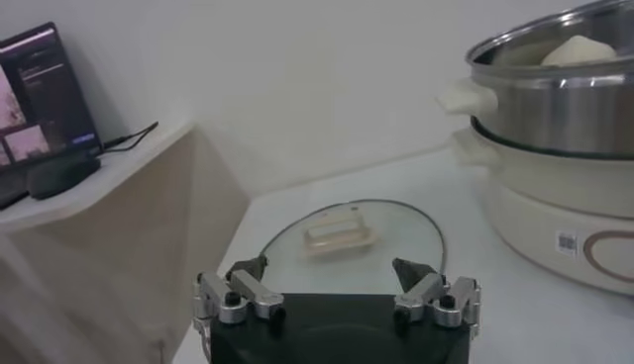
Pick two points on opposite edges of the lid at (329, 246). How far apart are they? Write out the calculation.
True span: about 27.8 cm
Endpoints: (266, 246), (444, 246)
Span in pixels = 444 - 266 = 178 px
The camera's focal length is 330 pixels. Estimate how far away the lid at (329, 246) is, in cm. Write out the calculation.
Distance from the camera = focal length * true span / span in pixels = 330 * 27.8 / 178 = 51.5 cm
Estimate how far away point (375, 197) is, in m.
0.579
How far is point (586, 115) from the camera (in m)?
0.241
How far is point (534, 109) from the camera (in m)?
0.271
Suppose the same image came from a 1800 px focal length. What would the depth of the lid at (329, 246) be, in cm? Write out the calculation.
Distance from the camera = focal length * true span / span in pixels = 1800 * 27.8 / 178 = 281.1 cm
